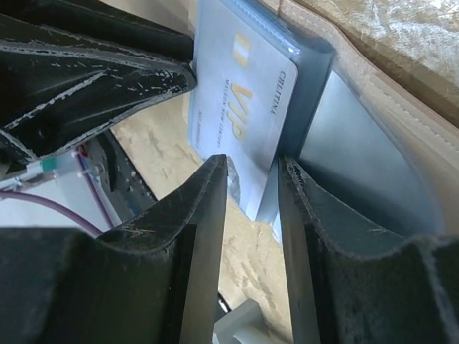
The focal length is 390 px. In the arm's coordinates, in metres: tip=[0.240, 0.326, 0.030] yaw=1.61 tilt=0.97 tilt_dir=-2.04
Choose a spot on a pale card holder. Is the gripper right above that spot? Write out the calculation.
Pale card holder: pixel (262, 71)
Going straight down, the gripper lands at: (255, 159)
Offset right in the picture: about 0.004 m
Offset up in the picture: about 0.038 m
Picture right, in the arm's axes = (cos(yaw), sin(yaw)) = (cos(1.61), sin(1.61)) = (-0.039, 0.999)
Picture up, in the arm's axes = (-sin(yaw), cos(yaw)) = (-0.999, -0.039)
Move = offset right * picture right + offset up * picture up = 0.004 * (-0.039, 0.999) + 0.038 * (-0.999, -0.039) = (-0.038, 0.003) m
Target = tip + move = (0.240, 0.326) + (-0.038, 0.003) = (0.202, 0.329) m
Length of the move = sqrt((-0.038)^2 + 0.003^2) = 0.038 m
Lined up (within 0.02 m)? 0.038 >= 0.02, so no
